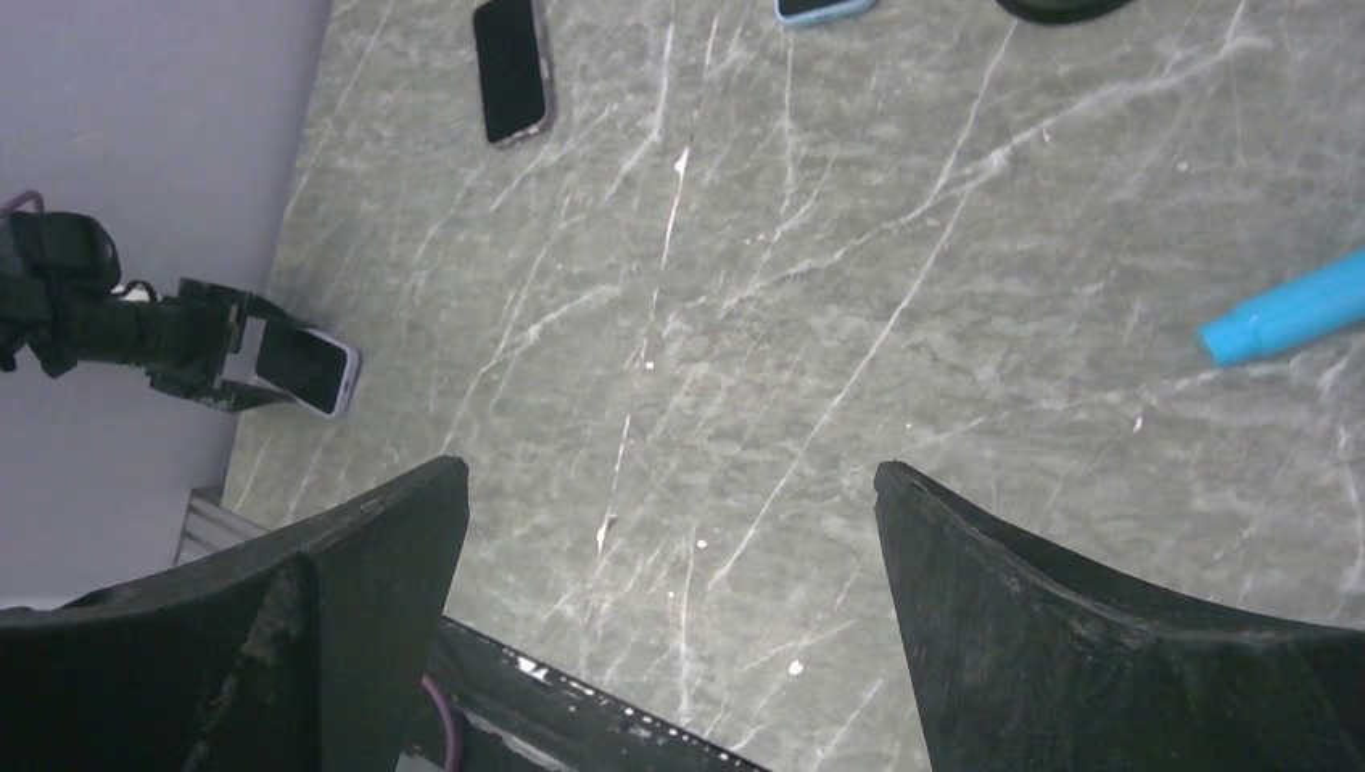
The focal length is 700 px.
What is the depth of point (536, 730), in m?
0.559
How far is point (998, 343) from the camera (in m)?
0.440
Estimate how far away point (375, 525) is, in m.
0.106
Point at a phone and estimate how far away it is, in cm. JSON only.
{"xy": [509, 32], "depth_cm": 64.3}
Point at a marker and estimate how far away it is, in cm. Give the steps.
Location: (1311, 306)
Endpoints: (1279, 287), (1303, 341)
Size in the image = sqrt((1303 - 1279)**2 + (341 - 287)**2) = 59 px
Actual size ~ 3.0 cm
Depth = focal length * actual size / size in the image = 700 * 3.0 / 59 = 35.6 cm
